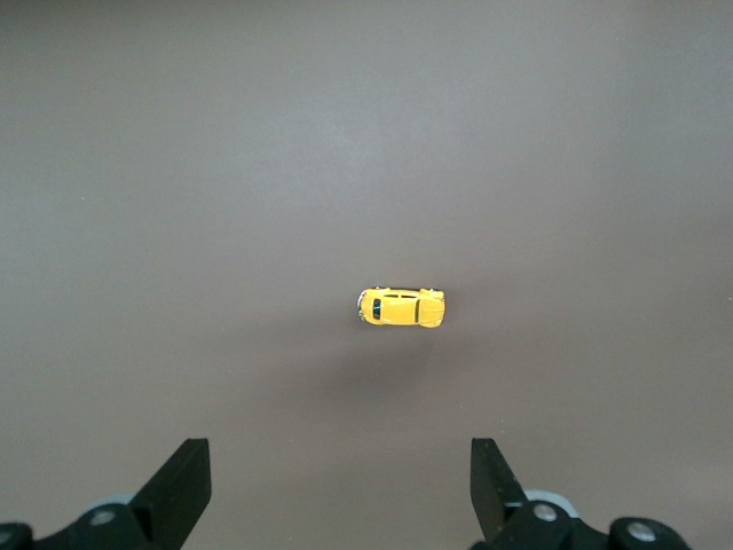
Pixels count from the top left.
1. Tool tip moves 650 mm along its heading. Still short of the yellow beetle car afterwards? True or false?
false
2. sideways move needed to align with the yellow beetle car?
Measured left/right from the fingertips, the yellow beetle car sits 23 mm right.
